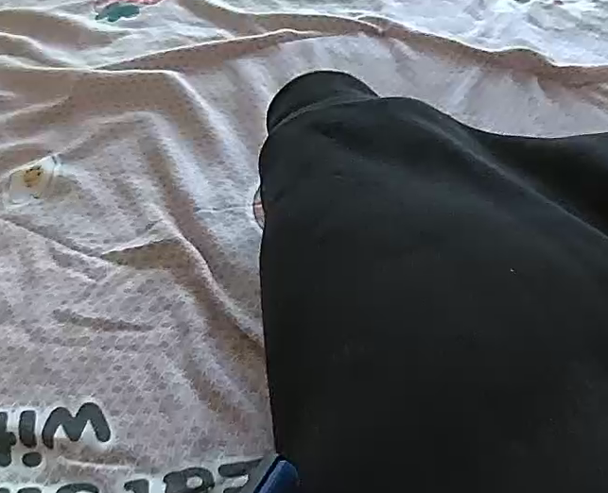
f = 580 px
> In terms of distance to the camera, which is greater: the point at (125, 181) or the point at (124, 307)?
the point at (125, 181)
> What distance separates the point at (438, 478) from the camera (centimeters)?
about 10.7 cm
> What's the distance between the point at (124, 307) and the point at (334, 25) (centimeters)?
about 22.7 cm
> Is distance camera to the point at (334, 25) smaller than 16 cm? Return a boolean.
false
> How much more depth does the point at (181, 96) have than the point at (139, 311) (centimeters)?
about 8.7 cm
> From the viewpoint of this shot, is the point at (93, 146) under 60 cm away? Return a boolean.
true
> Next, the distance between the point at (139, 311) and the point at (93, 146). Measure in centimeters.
about 11.2 cm
